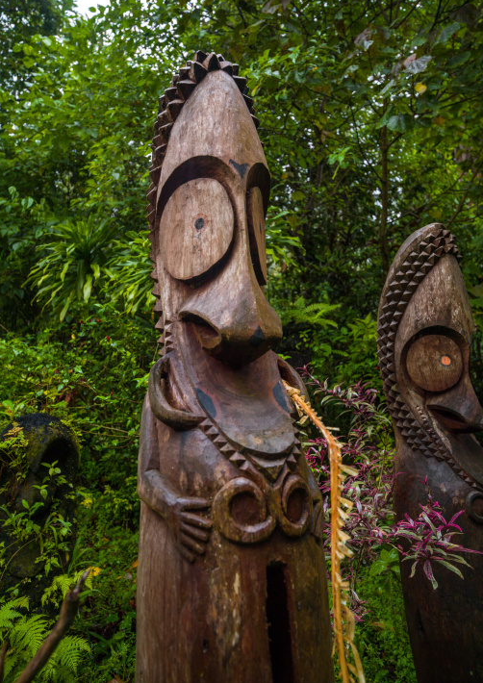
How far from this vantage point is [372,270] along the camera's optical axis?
17.9 feet

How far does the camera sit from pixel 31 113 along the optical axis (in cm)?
489

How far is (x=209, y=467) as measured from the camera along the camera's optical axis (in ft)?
4.38

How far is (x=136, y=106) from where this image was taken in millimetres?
4486

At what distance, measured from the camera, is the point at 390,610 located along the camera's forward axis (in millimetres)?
2762

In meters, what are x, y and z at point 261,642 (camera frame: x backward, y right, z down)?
(-1.20, 0.05, 0.74)

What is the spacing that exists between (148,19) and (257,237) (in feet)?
14.2

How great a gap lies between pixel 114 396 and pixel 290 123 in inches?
118

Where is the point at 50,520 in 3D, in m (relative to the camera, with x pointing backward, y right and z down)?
(-2.33, -0.91, 0.86)

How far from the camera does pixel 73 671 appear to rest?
2025 millimetres

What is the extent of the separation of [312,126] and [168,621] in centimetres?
473

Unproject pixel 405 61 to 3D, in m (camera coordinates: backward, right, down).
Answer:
(-2.81, 0.94, -1.62)

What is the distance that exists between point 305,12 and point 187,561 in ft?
17.1

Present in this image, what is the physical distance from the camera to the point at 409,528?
79.1 inches

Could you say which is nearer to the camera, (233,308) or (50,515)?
(233,308)

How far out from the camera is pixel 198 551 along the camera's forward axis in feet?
4.11

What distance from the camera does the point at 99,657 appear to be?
96.2 inches

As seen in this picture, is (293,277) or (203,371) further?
(293,277)

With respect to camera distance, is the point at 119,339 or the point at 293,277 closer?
the point at 119,339

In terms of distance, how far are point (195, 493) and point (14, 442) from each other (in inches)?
53.8

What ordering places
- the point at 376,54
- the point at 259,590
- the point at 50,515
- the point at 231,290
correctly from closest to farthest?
the point at 259,590, the point at 231,290, the point at 50,515, the point at 376,54

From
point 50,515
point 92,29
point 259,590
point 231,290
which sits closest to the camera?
point 259,590

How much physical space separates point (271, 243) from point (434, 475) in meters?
2.41
